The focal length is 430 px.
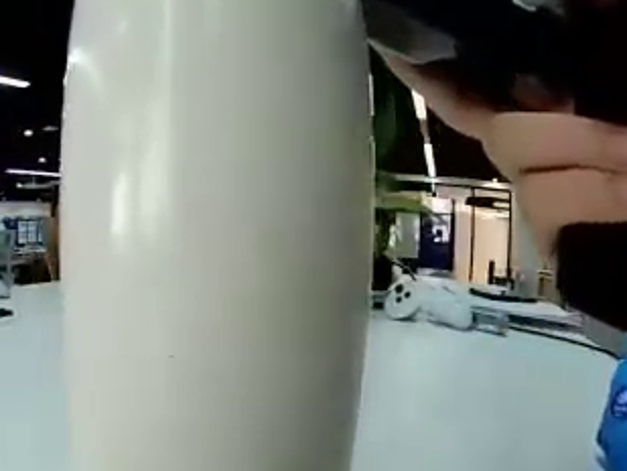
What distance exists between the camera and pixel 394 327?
535 millimetres

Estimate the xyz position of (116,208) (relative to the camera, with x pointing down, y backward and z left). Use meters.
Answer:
(-0.005, -0.059, 0.029)

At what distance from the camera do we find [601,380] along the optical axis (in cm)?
32.4

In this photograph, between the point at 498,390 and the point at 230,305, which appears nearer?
the point at 230,305

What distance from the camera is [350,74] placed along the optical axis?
0.073m

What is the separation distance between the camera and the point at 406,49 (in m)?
0.132

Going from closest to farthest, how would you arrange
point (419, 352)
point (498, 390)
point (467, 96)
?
point (467, 96)
point (498, 390)
point (419, 352)

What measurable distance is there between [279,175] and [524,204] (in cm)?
9.0

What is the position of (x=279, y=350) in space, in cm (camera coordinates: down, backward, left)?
(1.7, -6.2, 0.5)

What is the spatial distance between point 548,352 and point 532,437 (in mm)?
262

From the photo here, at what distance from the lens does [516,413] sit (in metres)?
0.250

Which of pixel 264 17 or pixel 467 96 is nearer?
pixel 264 17

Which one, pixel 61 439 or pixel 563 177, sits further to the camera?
pixel 61 439

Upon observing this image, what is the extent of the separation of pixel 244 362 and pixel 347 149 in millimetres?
38

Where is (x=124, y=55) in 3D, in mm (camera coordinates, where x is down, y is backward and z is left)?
(-30, -60, 28)

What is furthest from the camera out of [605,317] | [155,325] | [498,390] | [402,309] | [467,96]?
[402,309]

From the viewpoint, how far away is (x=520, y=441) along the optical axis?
0.206 meters

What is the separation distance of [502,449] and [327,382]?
185 mm

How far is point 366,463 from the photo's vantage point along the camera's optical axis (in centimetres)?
18.2

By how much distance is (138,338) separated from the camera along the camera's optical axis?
0.190ft

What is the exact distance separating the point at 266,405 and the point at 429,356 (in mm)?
370

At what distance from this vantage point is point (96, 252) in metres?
0.061
